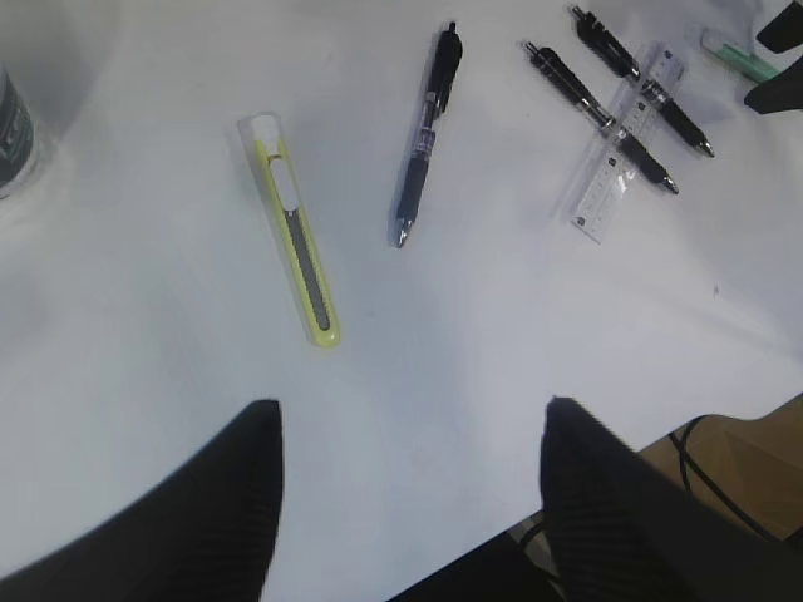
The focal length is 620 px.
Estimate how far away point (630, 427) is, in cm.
40.1
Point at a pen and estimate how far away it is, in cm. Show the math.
Position in the image: (449, 49)
Edges: (400, 248), (455, 27)
Span in the image = √((455 - 400)² + (248 - 27)²) = 228 px
True span ≈ 14.3 cm
Depth = focal length × true span / span in the image = 620 × 14.3 / 228 = 38.9 cm
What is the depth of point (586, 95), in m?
0.414
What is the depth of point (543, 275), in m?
0.392
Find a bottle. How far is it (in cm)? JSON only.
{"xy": [18, 149], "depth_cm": 25.4}
